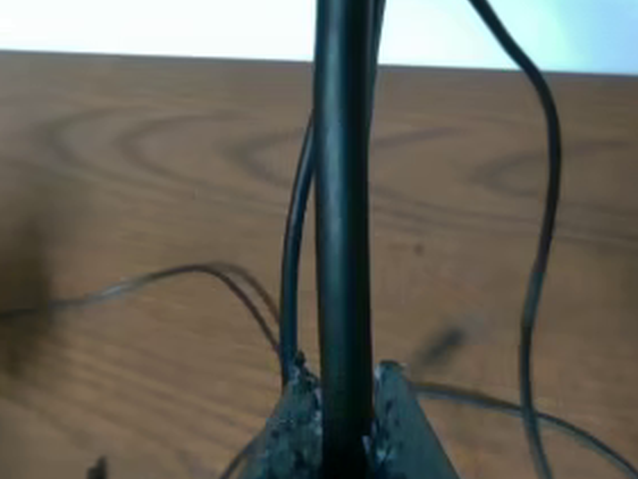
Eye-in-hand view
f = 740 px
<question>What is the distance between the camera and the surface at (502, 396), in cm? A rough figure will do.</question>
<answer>Its depth is about 46cm.</answer>
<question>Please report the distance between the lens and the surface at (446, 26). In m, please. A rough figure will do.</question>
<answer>It's roughly 0.56m from the lens.</answer>
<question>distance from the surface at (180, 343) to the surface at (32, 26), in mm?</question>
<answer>About 381mm, straight-line.</answer>
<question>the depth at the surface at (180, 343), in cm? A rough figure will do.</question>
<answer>That's 53cm.</answer>
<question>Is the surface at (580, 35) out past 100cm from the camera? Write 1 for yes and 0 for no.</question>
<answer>0</answer>
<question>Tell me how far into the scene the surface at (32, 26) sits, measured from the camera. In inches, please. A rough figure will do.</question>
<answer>28in or so.</answer>
